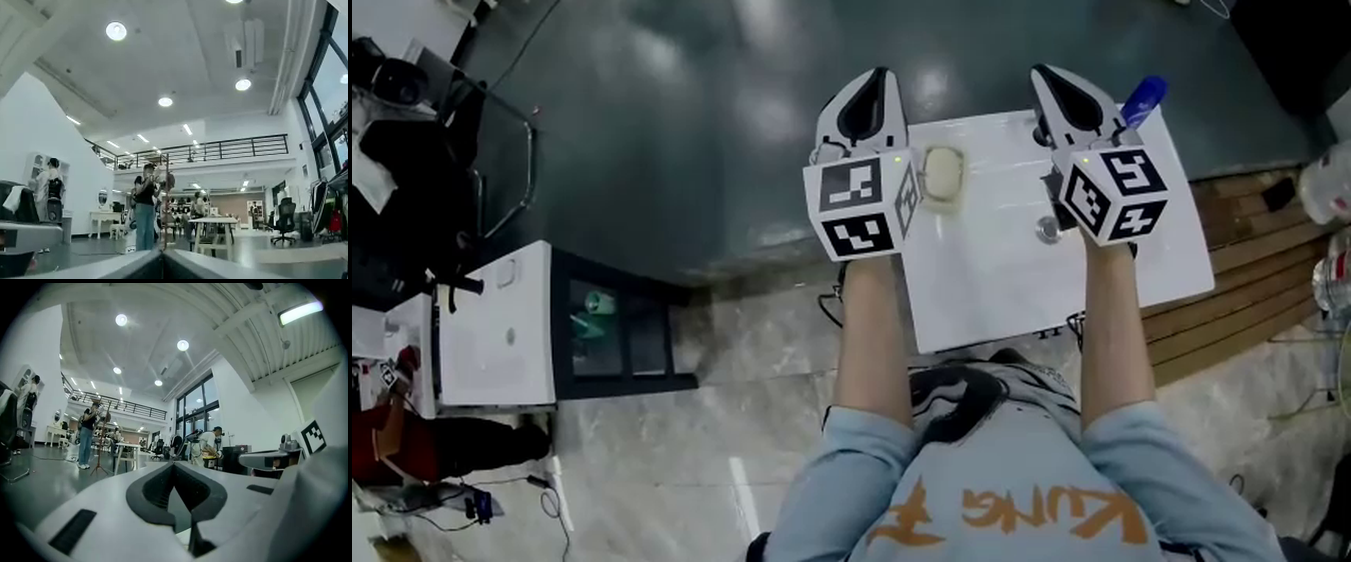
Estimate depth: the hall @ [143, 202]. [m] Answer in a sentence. The depth at the hall @ [143, 202] is 2.53 m.
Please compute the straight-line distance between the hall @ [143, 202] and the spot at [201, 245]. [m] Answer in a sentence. Measured point to point, the hall @ [143, 202] and the spot at [201, 245] are 1.27 m apart.
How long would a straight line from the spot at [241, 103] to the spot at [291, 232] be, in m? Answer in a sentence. The spot at [241, 103] and the spot at [291, 232] are 5.01 m apart.
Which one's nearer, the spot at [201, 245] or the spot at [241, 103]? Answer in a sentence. Checking the spot at [201, 245] against the spot at [241, 103], the one with less depth is the spot at [201, 245].
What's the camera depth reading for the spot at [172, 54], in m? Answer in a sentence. Relative to the camera, the spot at [172, 54] sits at a depth of 5.06 m.
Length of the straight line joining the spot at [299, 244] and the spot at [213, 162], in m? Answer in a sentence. Taking depth into account, the spot at [299, 244] and the spot at [213, 162] are 3.78 m apart.
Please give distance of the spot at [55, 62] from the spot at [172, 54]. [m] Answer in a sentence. The distance of the spot at [55, 62] from the spot at [172, 54] is about 4.31 m.
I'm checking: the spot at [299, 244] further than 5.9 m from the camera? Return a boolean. False
